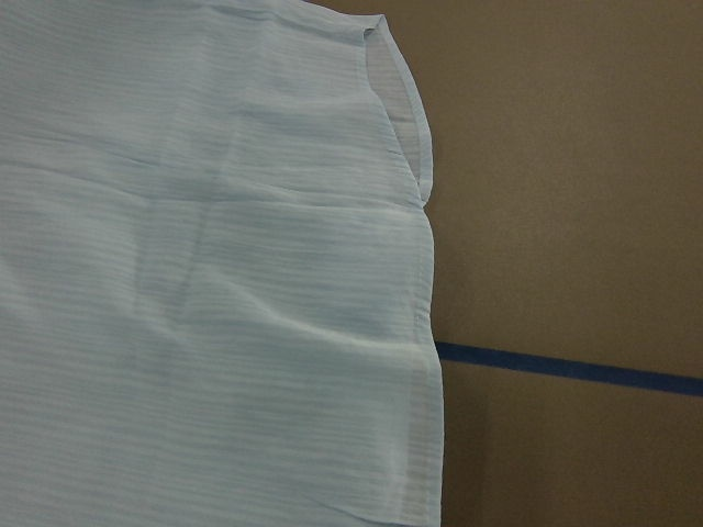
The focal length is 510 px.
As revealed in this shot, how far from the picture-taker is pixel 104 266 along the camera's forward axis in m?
0.316

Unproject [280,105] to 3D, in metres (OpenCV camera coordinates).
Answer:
(-0.051, -0.111, 0.360)

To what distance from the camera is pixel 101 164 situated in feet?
1.142

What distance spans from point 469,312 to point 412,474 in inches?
3.78

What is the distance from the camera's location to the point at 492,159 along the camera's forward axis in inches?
13.22

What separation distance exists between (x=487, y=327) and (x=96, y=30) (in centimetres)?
36.8

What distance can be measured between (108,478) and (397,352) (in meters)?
0.170

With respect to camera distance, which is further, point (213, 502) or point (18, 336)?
point (18, 336)

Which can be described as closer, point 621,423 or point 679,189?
point 621,423

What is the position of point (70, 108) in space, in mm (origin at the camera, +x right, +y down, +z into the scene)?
(-205, -112, 369)

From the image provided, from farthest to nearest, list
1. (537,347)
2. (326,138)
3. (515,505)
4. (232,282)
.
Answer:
1. (326,138)
2. (232,282)
3. (537,347)
4. (515,505)

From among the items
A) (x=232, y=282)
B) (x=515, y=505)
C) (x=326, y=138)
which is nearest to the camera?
(x=515, y=505)

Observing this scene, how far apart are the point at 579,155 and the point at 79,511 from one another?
36.2 cm

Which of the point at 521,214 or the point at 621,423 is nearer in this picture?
the point at 621,423

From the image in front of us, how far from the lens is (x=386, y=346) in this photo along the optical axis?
0.951ft

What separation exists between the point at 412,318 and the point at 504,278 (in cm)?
6.2

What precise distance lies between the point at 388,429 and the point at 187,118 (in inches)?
9.91

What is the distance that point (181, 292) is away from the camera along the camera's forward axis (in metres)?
0.310

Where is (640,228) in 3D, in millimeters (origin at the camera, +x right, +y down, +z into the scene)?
(177, -20, 312)

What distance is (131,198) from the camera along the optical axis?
0.337m

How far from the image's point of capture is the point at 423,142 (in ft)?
1.128

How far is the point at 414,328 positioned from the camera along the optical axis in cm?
29.4

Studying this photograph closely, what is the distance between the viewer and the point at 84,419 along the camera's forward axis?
0.930 feet
